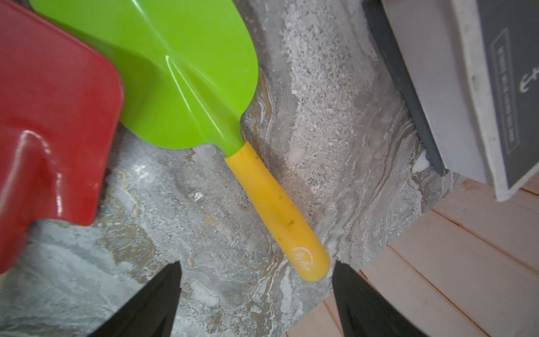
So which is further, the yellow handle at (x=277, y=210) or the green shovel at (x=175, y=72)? the yellow handle
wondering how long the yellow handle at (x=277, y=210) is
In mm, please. around 98 mm
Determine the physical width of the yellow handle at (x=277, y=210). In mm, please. around 22 mm
